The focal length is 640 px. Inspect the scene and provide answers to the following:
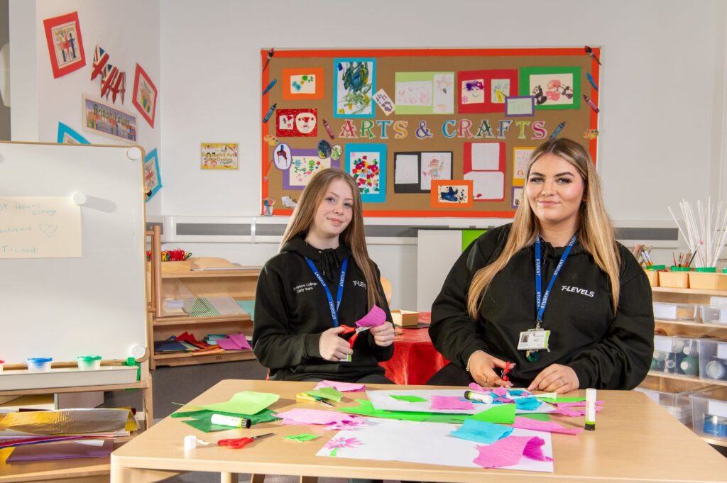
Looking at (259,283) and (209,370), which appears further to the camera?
(209,370)

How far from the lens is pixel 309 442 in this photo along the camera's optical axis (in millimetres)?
984

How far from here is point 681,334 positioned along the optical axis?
2.77 metres

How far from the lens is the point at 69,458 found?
1722 millimetres

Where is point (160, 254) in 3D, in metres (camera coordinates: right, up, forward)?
(-1.30, -0.09, 4.12)

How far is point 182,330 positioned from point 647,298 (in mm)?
3595

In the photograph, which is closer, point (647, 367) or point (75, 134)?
point (647, 367)

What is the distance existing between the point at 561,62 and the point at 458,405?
160 inches

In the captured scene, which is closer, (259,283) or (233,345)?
(259,283)

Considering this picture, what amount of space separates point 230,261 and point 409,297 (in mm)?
1390

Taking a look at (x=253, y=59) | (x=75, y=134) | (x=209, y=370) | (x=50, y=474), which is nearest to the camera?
(x=50, y=474)

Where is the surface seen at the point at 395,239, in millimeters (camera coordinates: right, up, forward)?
(241, 16, 4797)

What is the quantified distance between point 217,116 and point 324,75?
2.84 feet

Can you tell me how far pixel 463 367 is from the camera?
1.72 meters

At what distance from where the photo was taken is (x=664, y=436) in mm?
1059

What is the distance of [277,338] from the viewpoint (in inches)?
72.2

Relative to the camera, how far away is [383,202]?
4820mm

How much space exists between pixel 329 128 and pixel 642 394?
3745mm

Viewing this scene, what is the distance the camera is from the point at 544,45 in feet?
15.5

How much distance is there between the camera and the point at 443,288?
187 cm

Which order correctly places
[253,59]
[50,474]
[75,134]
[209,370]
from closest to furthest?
[50,474] → [75,134] → [209,370] → [253,59]

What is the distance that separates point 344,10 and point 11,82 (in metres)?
2.51

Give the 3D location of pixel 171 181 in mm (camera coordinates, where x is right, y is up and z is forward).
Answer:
(-1458, 458, 4871)
